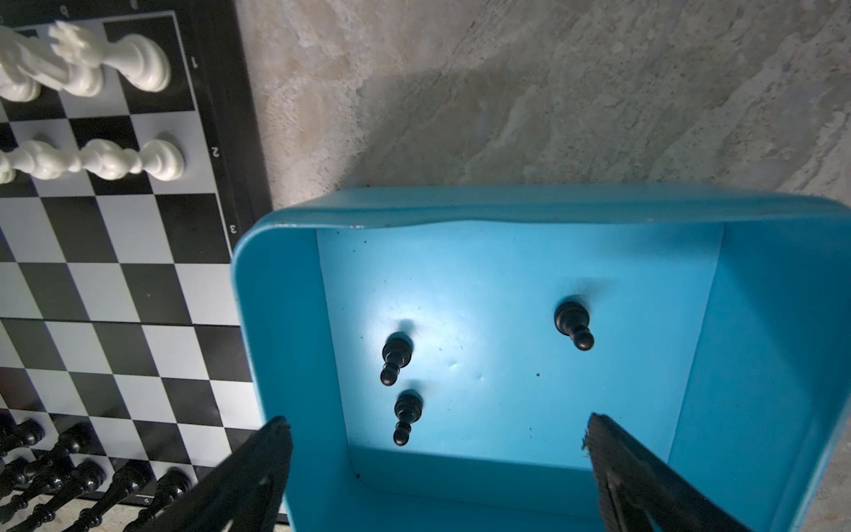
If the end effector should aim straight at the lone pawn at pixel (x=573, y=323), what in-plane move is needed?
6.3 centimetres right; 0.3 centimetres up
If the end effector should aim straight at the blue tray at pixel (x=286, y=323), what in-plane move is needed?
6.0 centimetres left; 1.1 centimetres up
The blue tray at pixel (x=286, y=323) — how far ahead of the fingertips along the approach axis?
about 3.8 centimetres
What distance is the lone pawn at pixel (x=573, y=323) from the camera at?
about 13.6 centimetres
